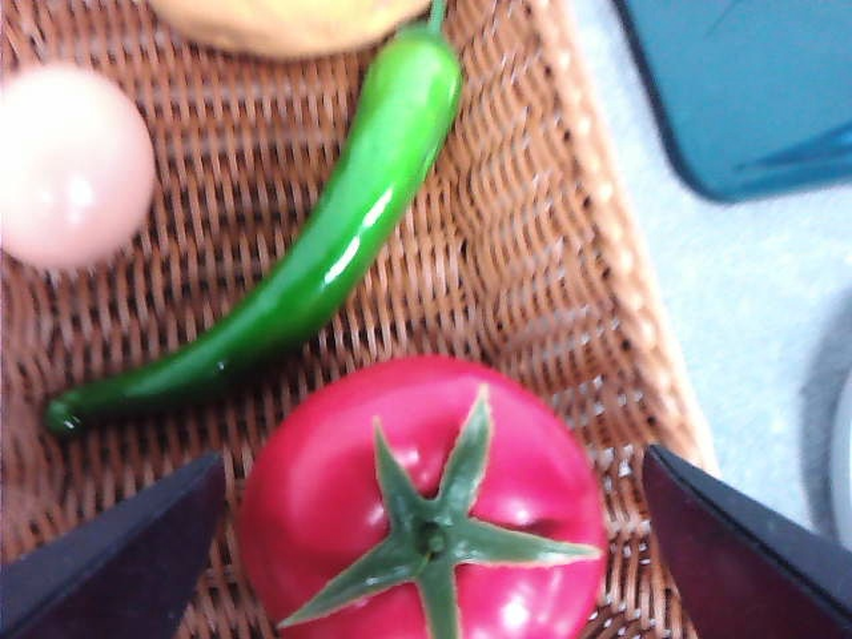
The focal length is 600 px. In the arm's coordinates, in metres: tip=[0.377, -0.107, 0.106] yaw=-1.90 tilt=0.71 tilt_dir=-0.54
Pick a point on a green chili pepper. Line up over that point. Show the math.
Green chili pepper: at (308, 254)
Going straight down, the gripper lands at: (440, 465)
Offset right in the picture ≈ -0.031 m
Offset up in the picture ≈ 0.063 m
Picture right, in the arm's axes = (cos(yaw), sin(yaw)) = (cos(-1.90), sin(-1.90)) = (-0.323, -0.946)
Picture up, in the arm's axes = (-sin(yaw), cos(yaw)) = (0.946, -0.323)
Move = offset right * picture right + offset up * picture up = -0.031 * (-0.323, -0.946) + 0.063 * (0.946, -0.323) = (0.070, 0.009) m
Goal = tip + move = (0.377, -0.107) + (0.070, 0.009) = (0.447, -0.098) m
Length of the move = sqrt(0.070^2 + 0.009^2) = 0.071 m
Already lined up (within 0.02 m)? 0.071 >= 0.02, so no
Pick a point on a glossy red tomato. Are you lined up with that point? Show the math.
Glossy red tomato: at (424, 511)
Going straight down, the gripper lands at: (440, 465)
Offset right in the picture ≈ -0.003 m
Offset up in the picture ≈ -0.010 m
Picture right, in the arm's axes = (cos(yaw), sin(yaw)) = (cos(-1.90), sin(-1.90)) = (-0.323, -0.946)
Picture up, in the arm's axes = (-sin(yaw), cos(yaw)) = (0.946, -0.323)
Move = offset right * picture right + offset up * picture up = -0.003 * (-0.323, -0.946) + (-0.010) * (0.946, -0.323) = (-0.008, 0.006) m
Goal = tip + move = (0.377, -0.107) + (-0.008, 0.006) = (0.369, -0.101) m
Length of the move = sqrt((-0.008)^2 + 0.006^2) = 0.010 m
Lined up (within 0.02 m)? 0.010 < 0.02, so yes
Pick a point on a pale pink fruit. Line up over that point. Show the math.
Pale pink fruit: at (71, 165)
Going straight down, the gripper lands at: (440, 465)
Offset right in the picture ≈ -0.092 m
Offset up in the picture ≈ 0.077 m
Picture right, in the arm's axes = (cos(yaw), sin(yaw)) = (cos(-1.90), sin(-1.90)) = (-0.323, -0.946)
Picture up, in the arm's axes = (-sin(yaw), cos(yaw)) = (0.946, -0.323)
Move = offset right * picture right + offset up * picture up = -0.092 * (-0.323, -0.946) + 0.077 * (0.946, -0.323) = (0.103, 0.062) m
Goal = tip + move = (0.377, -0.107) + (0.103, 0.062) = (0.480, -0.045) m
Length of the move = sqrt(0.103^2 + 0.062^2) = 0.120 m
Already lined up (within 0.02 m)? 0.120 >= 0.02, so no
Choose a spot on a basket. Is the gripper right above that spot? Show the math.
Basket: at (559, 254)
Going straight down, the gripper lands at: (440, 465)
Offset right in the picture ≈ 0.043 m
Offset up in the picture ≈ 0.064 m
Picture right, in the arm's axes = (cos(yaw), sin(yaw)) = (cos(-1.90), sin(-1.90)) = (-0.323, -0.946)
Picture up, in the arm's axes = (-sin(yaw), cos(yaw)) = (0.946, -0.323)
Move = offset right * picture right + offset up * picture up = 0.043 * (-0.323, -0.946) + 0.064 * (0.946, -0.323) = (0.047, -0.061) m
Goal = tip + move = (0.377, -0.107) + (0.047, -0.061) = (0.424, -0.168) m
Length of the move = sqrt(0.047^2 + (-0.061)^2) = 0.077 m
Lined up (within 0.02 m)? 0.077 >= 0.02, so no
